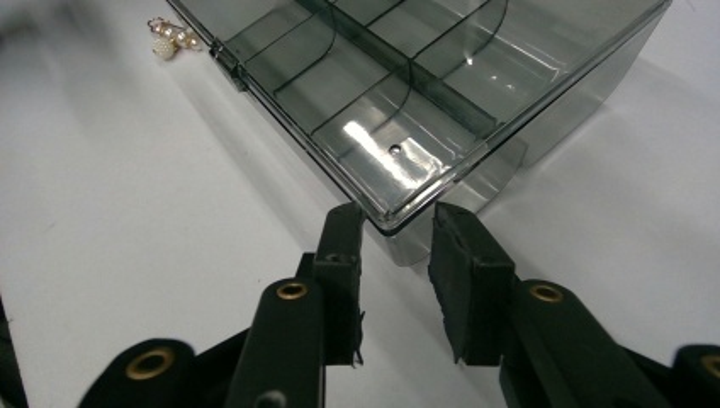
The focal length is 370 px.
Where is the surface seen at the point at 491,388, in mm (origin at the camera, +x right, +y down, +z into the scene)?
(43, 60, 120)

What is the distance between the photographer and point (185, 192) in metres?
0.181

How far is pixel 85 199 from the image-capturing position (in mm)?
192

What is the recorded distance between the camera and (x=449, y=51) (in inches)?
7.19

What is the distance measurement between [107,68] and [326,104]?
6.33 inches

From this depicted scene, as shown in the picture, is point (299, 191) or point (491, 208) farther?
point (299, 191)

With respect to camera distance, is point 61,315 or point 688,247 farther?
point 61,315

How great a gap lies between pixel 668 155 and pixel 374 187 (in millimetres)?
116

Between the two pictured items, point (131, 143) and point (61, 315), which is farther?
point (131, 143)

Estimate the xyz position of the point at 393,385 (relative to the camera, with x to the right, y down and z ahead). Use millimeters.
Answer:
(12, 62, 126)

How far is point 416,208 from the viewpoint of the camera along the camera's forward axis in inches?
3.65

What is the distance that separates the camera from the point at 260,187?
0.569 feet

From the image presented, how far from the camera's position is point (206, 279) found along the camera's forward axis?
0.158 meters

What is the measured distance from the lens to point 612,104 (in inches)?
6.19

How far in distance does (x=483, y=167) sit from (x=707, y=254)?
85mm

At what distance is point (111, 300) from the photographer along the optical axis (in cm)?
16.3

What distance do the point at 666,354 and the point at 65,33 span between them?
38.7cm
